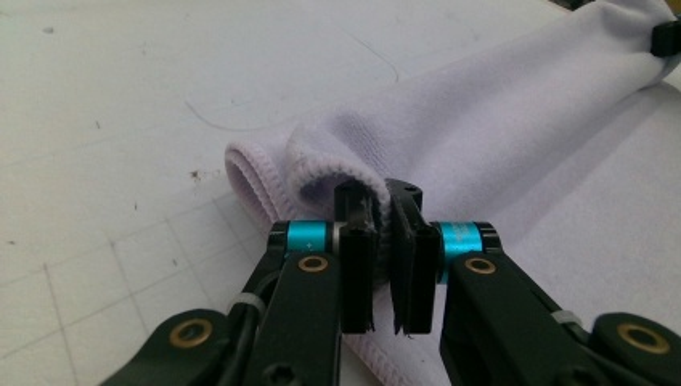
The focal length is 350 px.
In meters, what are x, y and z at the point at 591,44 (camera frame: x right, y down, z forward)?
(0.193, -0.114, 0.266)

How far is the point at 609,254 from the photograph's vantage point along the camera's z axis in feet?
0.55

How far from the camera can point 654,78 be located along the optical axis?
285 millimetres

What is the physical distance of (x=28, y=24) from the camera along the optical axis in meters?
0.21

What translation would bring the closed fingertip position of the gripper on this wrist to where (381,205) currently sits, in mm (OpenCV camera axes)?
(1, -4, -20)

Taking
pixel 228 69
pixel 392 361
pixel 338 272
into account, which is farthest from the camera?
pixel 228 69

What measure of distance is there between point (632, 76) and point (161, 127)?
32.7 cm

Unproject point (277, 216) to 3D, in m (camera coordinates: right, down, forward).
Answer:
(-0.020, 0.007, 0.110)

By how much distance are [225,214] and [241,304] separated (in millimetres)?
86

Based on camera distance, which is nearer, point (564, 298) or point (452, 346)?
point (452, 346)

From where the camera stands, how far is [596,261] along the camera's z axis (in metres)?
0.16

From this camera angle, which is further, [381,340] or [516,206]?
[516,206]

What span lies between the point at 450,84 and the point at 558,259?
0.10 m

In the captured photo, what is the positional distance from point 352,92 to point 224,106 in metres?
0.08

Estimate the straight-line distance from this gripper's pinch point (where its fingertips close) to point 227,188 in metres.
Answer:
0.07

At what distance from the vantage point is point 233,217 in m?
0.14

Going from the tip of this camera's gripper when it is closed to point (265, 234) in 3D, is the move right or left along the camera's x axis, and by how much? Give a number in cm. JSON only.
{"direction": "left", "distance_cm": 3.9}

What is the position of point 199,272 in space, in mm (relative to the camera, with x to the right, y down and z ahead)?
(-51, 29, 125)

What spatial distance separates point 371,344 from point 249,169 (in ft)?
0.21

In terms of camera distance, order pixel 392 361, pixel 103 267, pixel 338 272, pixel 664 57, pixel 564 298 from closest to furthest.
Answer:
pixel 338 272 < pixel 392 361 < pixel 103 267 < pixel 564 298 < pixel 664 57

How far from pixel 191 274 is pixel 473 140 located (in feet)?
0.45

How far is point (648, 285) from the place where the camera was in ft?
0.52

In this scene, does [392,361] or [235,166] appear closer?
[392,361]

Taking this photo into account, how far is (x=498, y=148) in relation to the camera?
17.5 centimetres

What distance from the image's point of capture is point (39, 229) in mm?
126

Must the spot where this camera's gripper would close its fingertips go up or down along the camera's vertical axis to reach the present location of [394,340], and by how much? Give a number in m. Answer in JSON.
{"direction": "down", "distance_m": 0.034}

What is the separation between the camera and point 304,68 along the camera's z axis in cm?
23.2
